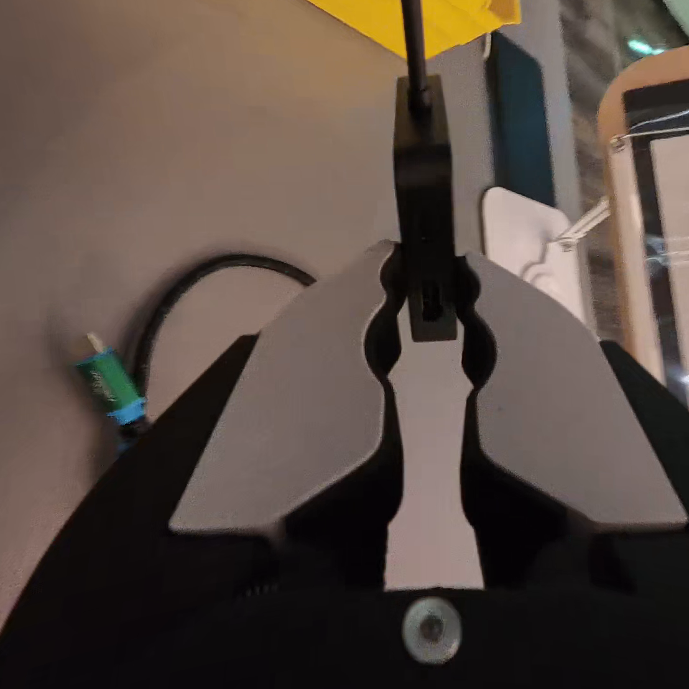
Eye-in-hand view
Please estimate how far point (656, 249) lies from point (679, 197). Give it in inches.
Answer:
1.6in
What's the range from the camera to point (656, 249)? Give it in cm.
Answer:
31.5cm
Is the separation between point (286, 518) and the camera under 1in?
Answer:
No
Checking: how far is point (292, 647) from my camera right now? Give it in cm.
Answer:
5.5cm
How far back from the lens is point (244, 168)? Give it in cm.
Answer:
30.7cm
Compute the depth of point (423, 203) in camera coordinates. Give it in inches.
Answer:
4.3in
